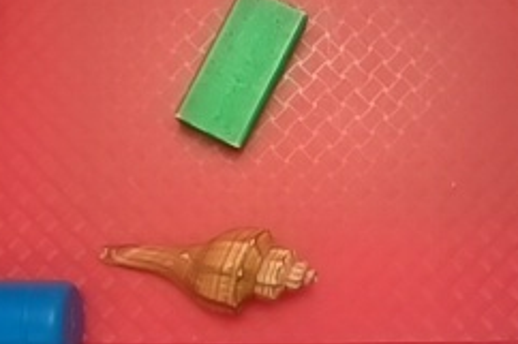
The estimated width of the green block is 2.9 centimeters.
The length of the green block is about 6.0 centimeters.
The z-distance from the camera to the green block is 28.1 centimeters.
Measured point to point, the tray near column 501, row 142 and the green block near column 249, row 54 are 11.0 centimeters apart.
